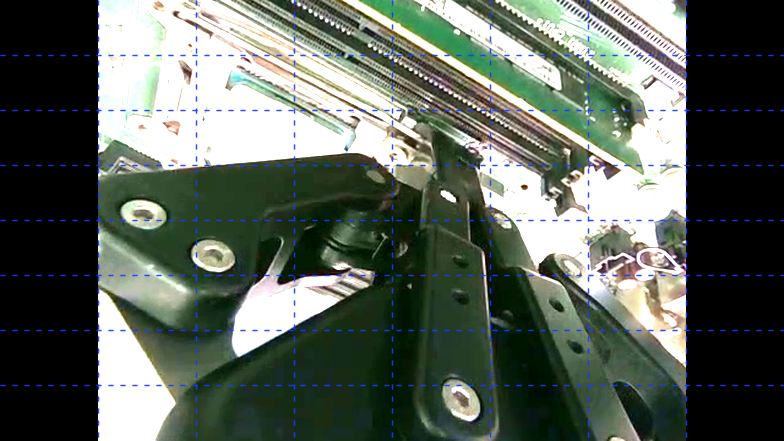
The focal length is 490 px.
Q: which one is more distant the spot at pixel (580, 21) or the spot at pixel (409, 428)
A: spot at pixel (580, 21)
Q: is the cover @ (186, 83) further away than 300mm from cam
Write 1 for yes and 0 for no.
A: 0
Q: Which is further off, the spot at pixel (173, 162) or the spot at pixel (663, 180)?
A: spot at pixel (173, 162)
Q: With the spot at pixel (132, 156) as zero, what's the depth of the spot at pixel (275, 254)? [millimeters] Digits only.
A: -92
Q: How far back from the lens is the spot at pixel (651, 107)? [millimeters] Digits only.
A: 132
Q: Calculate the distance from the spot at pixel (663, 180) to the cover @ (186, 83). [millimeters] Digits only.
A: 152
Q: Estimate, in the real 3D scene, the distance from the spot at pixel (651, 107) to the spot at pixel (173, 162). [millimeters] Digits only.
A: 163
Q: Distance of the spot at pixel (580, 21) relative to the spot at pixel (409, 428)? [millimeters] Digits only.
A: 105
